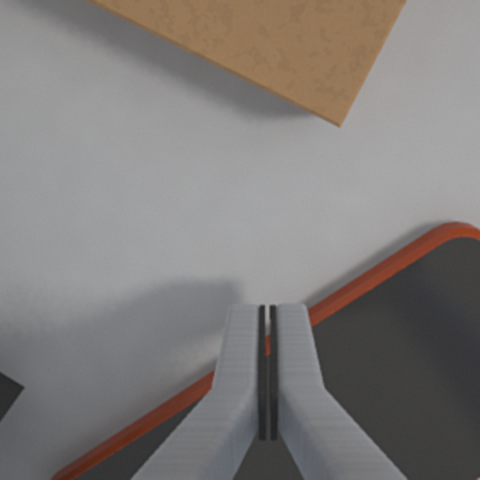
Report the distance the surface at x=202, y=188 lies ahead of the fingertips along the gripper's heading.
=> about 1.0 inches
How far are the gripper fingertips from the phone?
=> about 1.8 inches
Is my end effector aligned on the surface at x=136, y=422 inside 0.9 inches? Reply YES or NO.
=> NO
